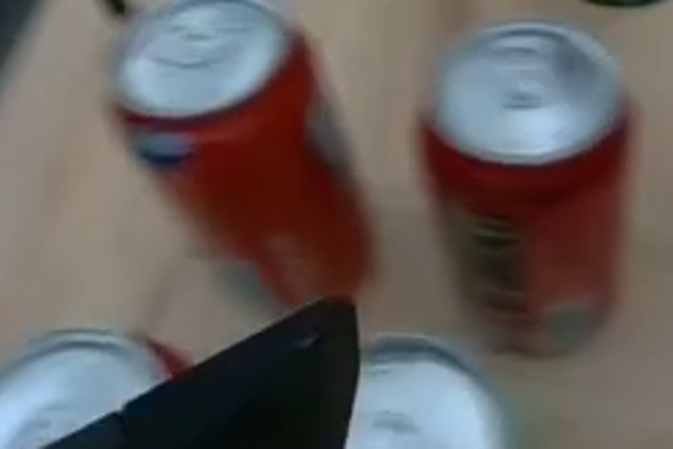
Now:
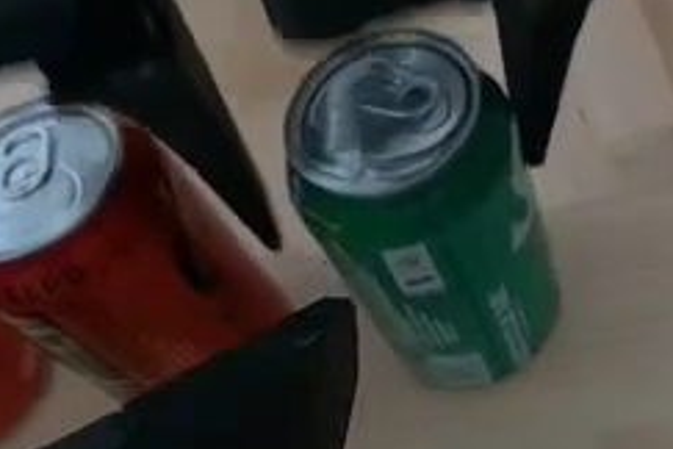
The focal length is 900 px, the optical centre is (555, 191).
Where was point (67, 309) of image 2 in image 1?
[532, 221]
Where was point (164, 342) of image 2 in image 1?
[568, 269]
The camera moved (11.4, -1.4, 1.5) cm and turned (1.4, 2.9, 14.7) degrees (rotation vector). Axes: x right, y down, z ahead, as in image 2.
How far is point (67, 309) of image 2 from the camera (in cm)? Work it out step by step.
Match in image 1: (532, 221)
Lens distortion: small
Corrected for the turn = (532, 221) rotated by (-1.4, -2.9, -14.7) degrees = (498, 254)
Shift in x = 498 − 67 = 431 px
Pixels from centre = 498 − 555 = -57 px
Depth = (focal length × move right − pixels from centre × move ahead) ÷ shift = (900 × 11.4 − (-57) × 1.5) ÷ 431 = (10260 − (-85.5)) ÷ 431 = 10345.5 ÷ 431 = 24.0 cm
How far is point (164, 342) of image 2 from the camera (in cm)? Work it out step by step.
Match in image 1: (568, 269)
Lens distortion: small
Corrected for the turn = (568, 269) rotated by (-1.4, -2.9, -14.7) degrees = (545, 291)
Shift in x = 545 − 164 = 381 px
Pixels from centre = 545 − 555 = -10 px
Depth = (focal length × move right − pixels from centre × move ahead) ÷ shift = (900 × 11.4 − (-10) × 1.5) ÷ 381 = (10260 − (-15)) ÷ 381 = 10275 ÷ 381 = 27.0 cm
